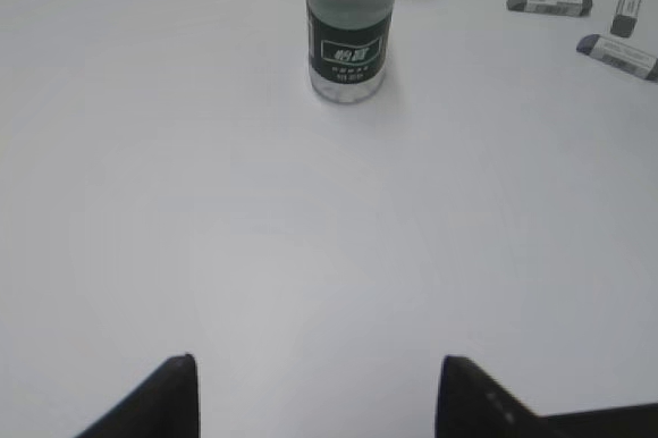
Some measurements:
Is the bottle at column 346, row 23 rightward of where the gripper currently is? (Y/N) Y
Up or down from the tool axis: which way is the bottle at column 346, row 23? up
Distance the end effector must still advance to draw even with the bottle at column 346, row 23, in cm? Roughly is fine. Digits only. 29
